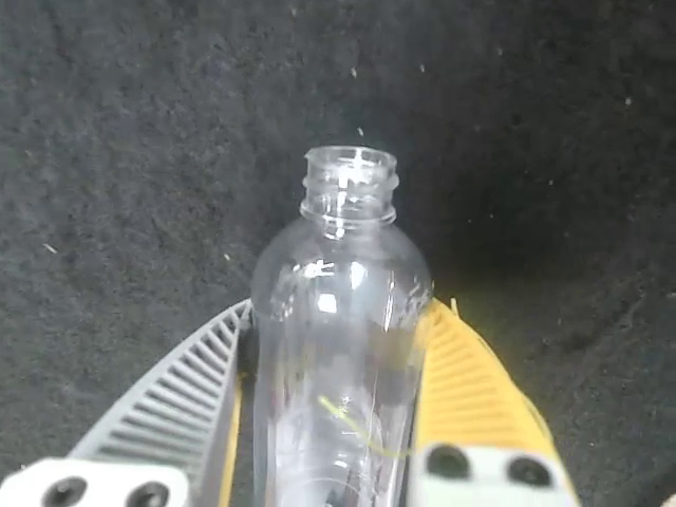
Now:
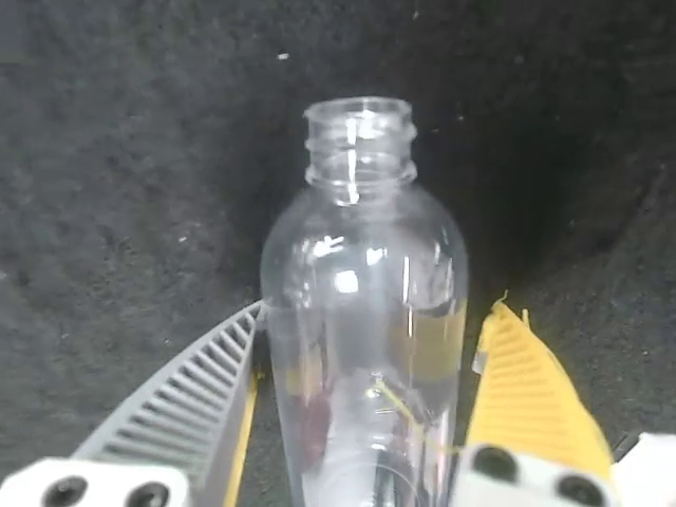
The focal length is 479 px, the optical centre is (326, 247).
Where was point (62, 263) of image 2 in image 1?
[111, 253]
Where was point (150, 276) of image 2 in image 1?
[187, 282]
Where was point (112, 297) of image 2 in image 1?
[146, 292]
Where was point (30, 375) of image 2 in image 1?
[43, 343]
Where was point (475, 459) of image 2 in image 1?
on the gripper
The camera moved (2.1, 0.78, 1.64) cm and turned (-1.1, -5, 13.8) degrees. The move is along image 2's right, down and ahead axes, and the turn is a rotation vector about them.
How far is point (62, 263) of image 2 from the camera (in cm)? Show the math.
In image 1: (111, 253)
Lens distortion: small
With the camera's turn undone = (111, 253) rotated by (1.1, 5, -13.8) degrees = (165, 288)
Disparity in x = 165 − 62 = 103 px
Pixels from centre = 165 − 326 = -161 px
Depth = (focal length × move right − pixels from centre × move ahead) / disparity = (479 × 2.1 − (-161) × 1.64) / 103 = (1005.9 − (-264.04)) / 103 = 1269.94 / 103 = 12.3 cm
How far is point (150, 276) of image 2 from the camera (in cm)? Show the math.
In image 1: (187, 282)
Lens distortion: small
With the camera's turn undone = (187, 282) rotated by (1.1, 5, -13.8) degrees = (242, 299)
Disparity in x = 242 − 150 = 92 px
Pixels from centre = 242 − 326 = -84 px
Depth = (focal length × move right − pixels from centre × move ahead) / disparity = (479 × 2.1 − (-84) × 1.64) / 92 = (1005.9 − (-137.76)) / 92 = 1143.66 / 92 = 12.4 cm
